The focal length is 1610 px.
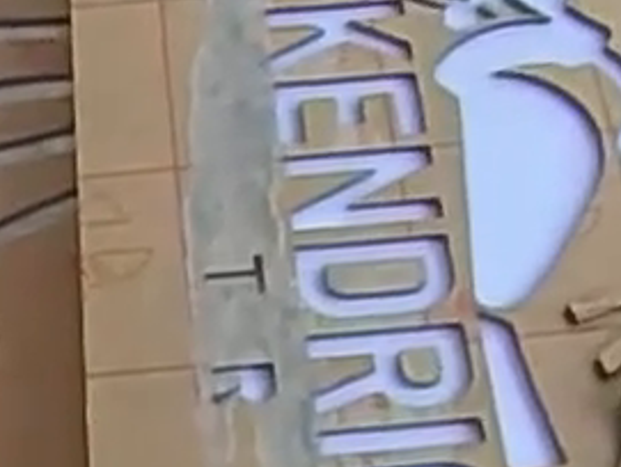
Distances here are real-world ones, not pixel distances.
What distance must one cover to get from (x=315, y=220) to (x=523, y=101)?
119 mm

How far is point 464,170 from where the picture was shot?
0.731 metres

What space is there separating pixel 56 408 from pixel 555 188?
241 mm

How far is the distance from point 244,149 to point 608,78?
0.174 metres

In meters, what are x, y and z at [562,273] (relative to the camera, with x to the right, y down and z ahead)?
(0.108, 0.017, 0.698)

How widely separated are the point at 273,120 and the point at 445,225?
0.309 ft

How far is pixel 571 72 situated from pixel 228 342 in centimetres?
21.3

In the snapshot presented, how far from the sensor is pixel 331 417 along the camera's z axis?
66.7 cm

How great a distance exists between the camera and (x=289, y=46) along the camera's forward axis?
767mm

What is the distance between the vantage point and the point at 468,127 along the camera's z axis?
0.747 metres

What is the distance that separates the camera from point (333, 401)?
26.41 inches

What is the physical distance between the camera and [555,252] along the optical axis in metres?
0.705

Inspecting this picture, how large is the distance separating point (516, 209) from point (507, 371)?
0.077 m

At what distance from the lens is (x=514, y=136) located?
29.14 inches

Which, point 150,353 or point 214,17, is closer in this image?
point 150,353

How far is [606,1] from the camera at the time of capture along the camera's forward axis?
776 mm

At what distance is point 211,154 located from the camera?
2.395ft

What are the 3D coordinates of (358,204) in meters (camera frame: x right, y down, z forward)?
(0.021, -0.013, 0.720)

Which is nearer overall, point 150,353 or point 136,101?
point 150,353

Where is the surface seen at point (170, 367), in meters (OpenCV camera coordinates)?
(-0.058, 0.056, 0.674)
